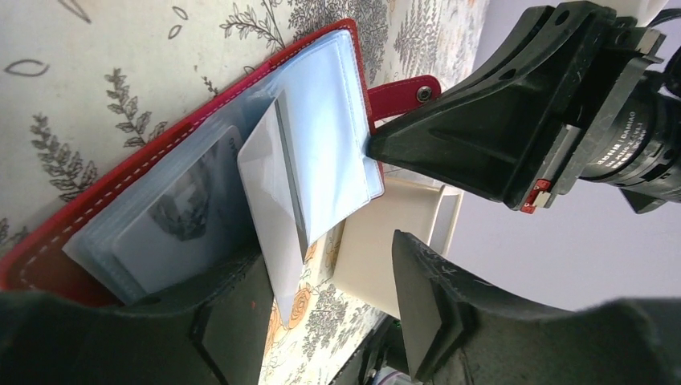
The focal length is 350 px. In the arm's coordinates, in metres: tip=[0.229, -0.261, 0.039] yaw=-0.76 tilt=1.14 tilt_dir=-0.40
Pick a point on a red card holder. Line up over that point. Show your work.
Red card holder: pixel (38, 268)
Where the gripper would land: (298, 227)
Offset right in the image ≈ -0.085 m
Offset up in the image ≈ 0.041 m, ignoring height (the point only appears below the landing spot because of the viewpoint)
Image right, in the arm's axes = (cos(yaw), sin(yaw)) = (cos(-0.76), sin(-0.76)) = (0.725, -0.689)
Image up, in the arm's axes = (-sin(yaw), cos(yaw)) = (0.689, 0.725)
Move = offset right × image right + offset up × image up = -0.085 × (0.725, -0.689) + 0.041 × (0.689, 0.725) = (-0.033, 0.088) m
Target = tip + move = (0.229, -0.261) + (-0.033, 0.088) = (0.196, -0.173) m
Length of the move = √((-0.033)² + 0.088²) = 0.094 m
Lined up to begin with (within 0.02 m)? 0.094 ≥ 0.02, so no
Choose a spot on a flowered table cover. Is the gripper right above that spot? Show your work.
Flowered table cover: pixel (114, 64)
Where the gripper would land: (298, 227)
Offset right in the image ≈ -0.052 m
Offset up in the image ≈ 0.078 m
Image right, in the arm's axes = (cos(yaw), sin(yaw)) = (cos(-0.76), sin(-0.76)) = (0.725, -0.689)
Image up, in the arm's axes = (-sin(yaw), cos(yaw)) = (0.689, 0.725)
Move = offset right × image right + offset up × image up = -0.052 × (0.725, -0.689) + 0.078 × (0.689, 0.725) = (0.016, 0.092) m
Target = tip + move = (0.229, -0.261) + (0.016, 0.092) = (0.245, -0.169) m
Length of the move = √(0.016² + 0.092²) = 0.093 m
Lined up (within 0.02 m)? 0.093 ≥ 0.02, so no
